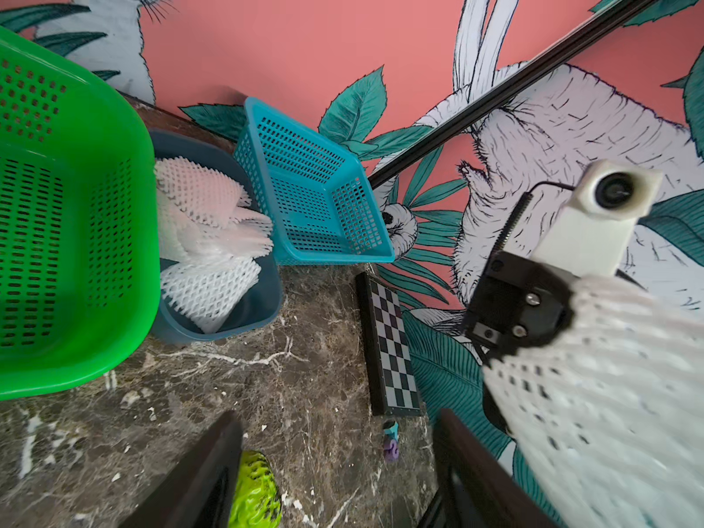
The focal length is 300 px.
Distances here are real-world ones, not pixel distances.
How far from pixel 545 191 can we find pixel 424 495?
25.70 inches

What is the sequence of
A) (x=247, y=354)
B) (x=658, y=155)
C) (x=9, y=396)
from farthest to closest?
(x=658, y=155) > (x=247, y=354) > (x=9, y=396)

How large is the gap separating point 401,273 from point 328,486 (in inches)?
21.29

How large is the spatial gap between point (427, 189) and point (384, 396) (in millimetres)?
523

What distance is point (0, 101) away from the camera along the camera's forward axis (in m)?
0.237

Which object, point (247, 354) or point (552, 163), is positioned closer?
point (247, 354)

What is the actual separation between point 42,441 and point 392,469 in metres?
0.510

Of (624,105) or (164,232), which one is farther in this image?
(624,105)

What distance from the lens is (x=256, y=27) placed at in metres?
0.408

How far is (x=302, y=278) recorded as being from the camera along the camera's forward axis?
21.76 inches

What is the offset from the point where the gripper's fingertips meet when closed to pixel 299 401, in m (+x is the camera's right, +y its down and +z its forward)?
(-0.074, 0.143, 0.346)

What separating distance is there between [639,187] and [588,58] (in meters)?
0.676

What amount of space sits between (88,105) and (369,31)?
0.419m

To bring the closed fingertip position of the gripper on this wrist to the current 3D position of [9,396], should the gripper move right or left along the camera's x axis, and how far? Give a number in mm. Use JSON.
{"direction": "left", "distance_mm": 188}

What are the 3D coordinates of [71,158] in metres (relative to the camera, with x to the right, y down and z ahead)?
(-0.296, -0.104, 0.291)

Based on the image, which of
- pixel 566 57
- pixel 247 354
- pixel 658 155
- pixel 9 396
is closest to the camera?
pixel 9 396

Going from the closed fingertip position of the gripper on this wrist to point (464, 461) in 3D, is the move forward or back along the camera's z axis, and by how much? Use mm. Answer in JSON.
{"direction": "back", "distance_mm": 20}

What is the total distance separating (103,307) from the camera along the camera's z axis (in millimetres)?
247

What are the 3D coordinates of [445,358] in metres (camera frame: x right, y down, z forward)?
(0.238, 0.226, 0.785)

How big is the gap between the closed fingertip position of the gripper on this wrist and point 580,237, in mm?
206

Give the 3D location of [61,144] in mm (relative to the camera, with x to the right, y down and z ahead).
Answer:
(-296, -114, 281)

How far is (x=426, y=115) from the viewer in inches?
28.89

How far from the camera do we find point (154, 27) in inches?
14.16

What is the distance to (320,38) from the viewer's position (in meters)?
0.462

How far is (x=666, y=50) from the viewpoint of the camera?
585 mm

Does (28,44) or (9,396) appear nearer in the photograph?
(9,396)

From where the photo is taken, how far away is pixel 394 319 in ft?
2.387
